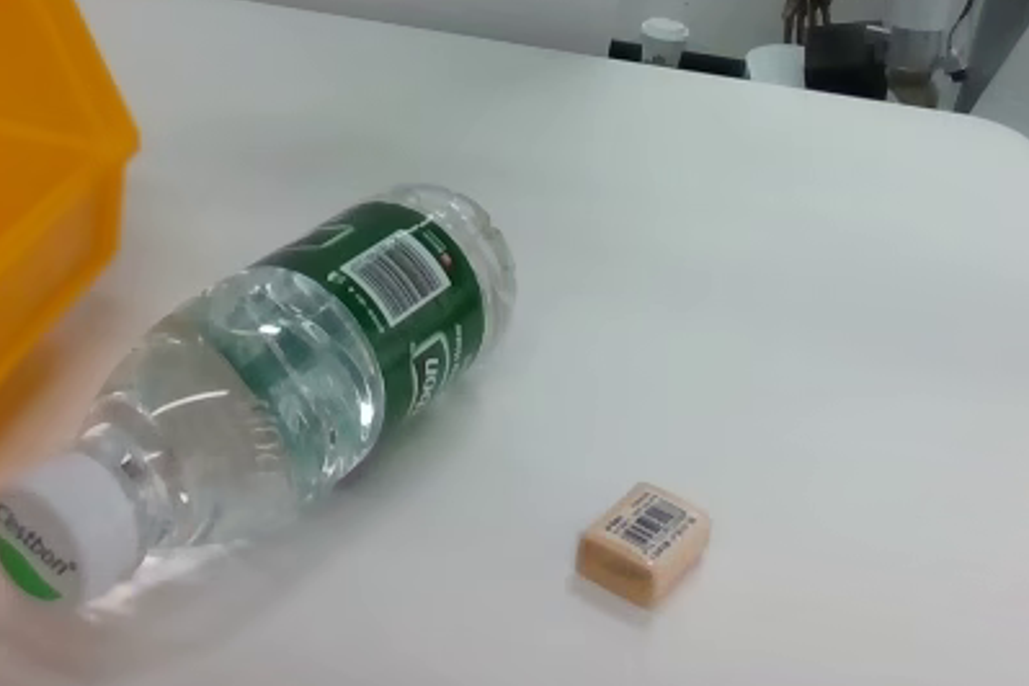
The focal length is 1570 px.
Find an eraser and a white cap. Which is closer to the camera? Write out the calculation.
Eraser: pixel (640, 550), depth ~ 38.6 cm
White cap: pixel (63, 532), depth ~ 33.2 cm
Compare the depths: 33.2 < 38.6
Closer: white cap
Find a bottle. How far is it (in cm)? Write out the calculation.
Location: (274, 382)
Edge pixels: (184, 305), (316, 496)
Size in the image = sqrt((316 - 184)**2 + (496 - 305)**2) = 232 px
Real size ~ 5.8 cm
Depth = focal length * real size / size in the image = 1570 * 5.8 / 232 = 39.2 cm
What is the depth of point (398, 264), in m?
0.421
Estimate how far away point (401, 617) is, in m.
0.378
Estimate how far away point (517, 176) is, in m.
0.622
